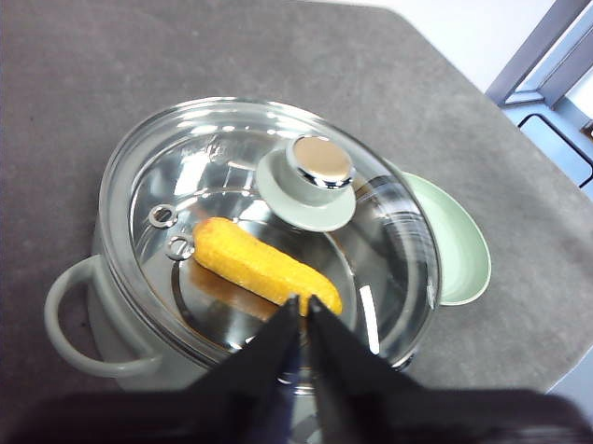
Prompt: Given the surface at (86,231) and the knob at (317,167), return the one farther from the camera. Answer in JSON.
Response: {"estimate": "surface at (86,231)"}

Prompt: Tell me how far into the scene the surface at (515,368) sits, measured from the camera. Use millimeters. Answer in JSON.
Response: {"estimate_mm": 471}

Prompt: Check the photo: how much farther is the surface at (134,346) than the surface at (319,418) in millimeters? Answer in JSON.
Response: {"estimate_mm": 126}

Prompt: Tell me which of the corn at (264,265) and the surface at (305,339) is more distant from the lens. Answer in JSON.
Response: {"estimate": "corn at (264,265)"}

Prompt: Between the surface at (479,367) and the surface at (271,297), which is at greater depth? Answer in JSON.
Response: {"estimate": "surface at (479,367)"}

